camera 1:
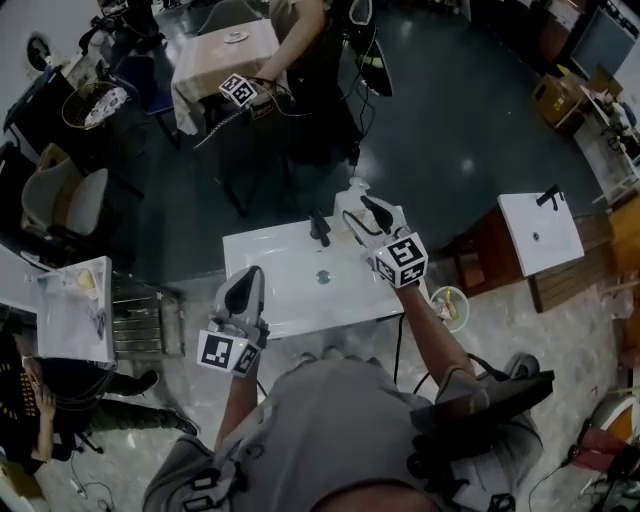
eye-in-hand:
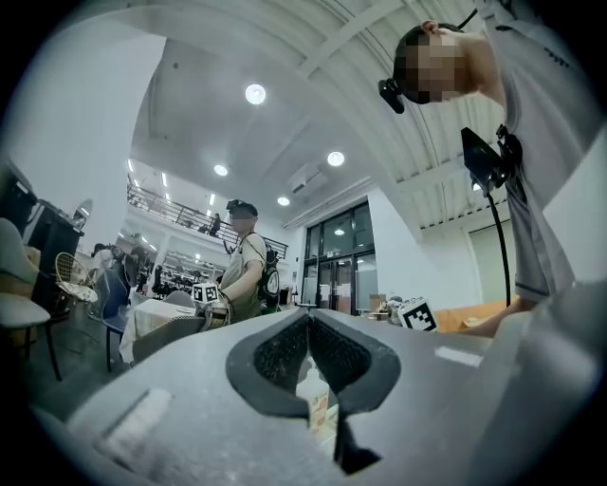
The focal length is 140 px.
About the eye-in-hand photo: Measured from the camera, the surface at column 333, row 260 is 5.32 metres away.
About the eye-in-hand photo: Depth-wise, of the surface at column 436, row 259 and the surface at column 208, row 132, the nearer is the surface at column 436, row 259.
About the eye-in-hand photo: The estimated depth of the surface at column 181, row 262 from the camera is 4.42 metres.
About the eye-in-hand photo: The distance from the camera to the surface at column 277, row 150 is 4.87 metres.
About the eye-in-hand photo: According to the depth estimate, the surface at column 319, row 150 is 4.69 metres from the camera.
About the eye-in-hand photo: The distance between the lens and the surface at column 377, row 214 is 4.16 metres.
